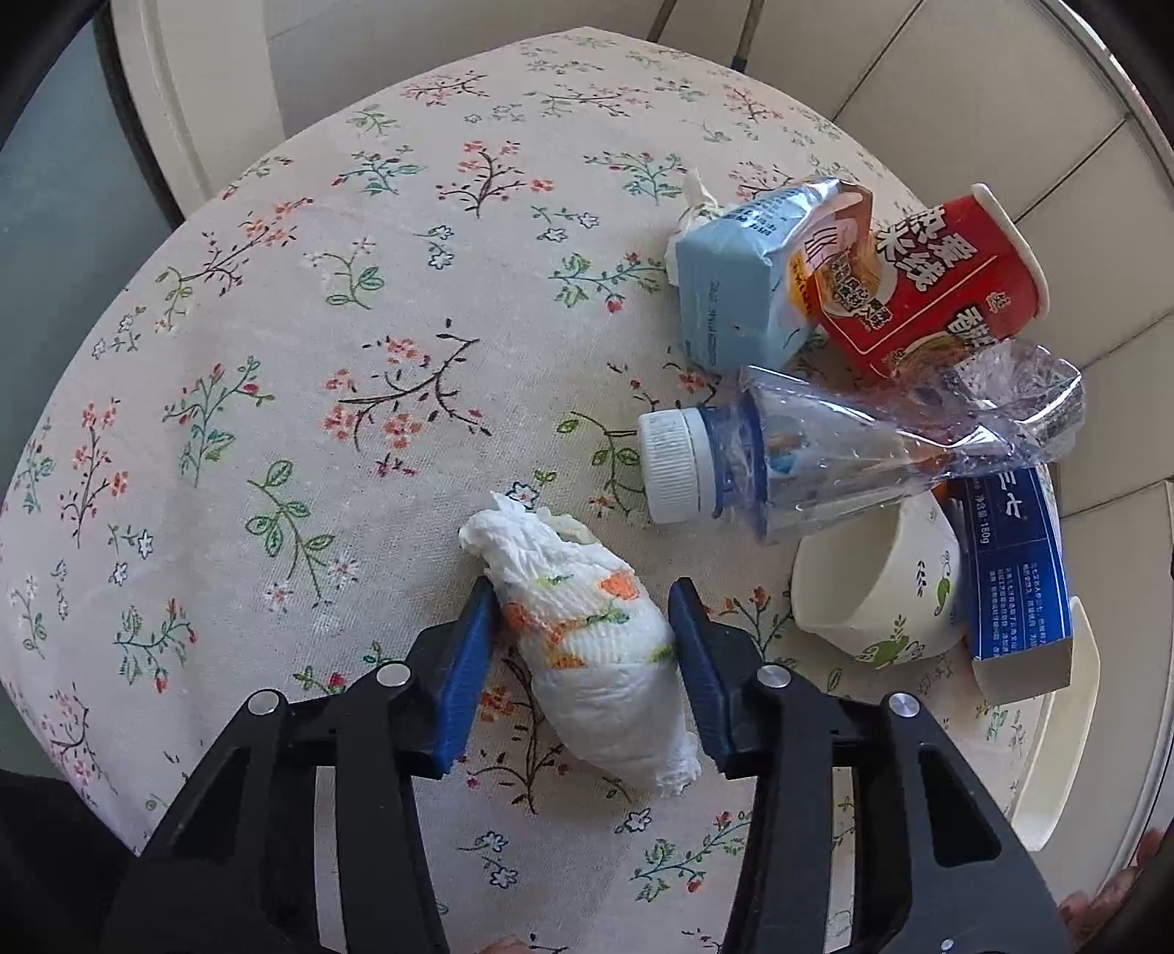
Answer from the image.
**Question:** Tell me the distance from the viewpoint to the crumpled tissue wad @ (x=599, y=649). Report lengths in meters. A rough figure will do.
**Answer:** Looks like 0.10 m.

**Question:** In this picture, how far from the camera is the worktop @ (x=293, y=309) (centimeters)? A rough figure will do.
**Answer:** It's roughly 13 cm from the lens.

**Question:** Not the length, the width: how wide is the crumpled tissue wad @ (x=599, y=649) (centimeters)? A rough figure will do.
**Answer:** It measures about 4 cm.

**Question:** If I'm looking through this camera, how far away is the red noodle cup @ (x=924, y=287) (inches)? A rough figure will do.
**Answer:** 4 in, roughly.

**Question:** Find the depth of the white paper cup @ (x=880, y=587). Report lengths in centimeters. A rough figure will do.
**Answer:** I'd estimate 11 cm.

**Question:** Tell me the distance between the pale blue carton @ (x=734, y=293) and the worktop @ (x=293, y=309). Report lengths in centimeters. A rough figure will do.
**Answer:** Roughly 15 cm in a straight line.

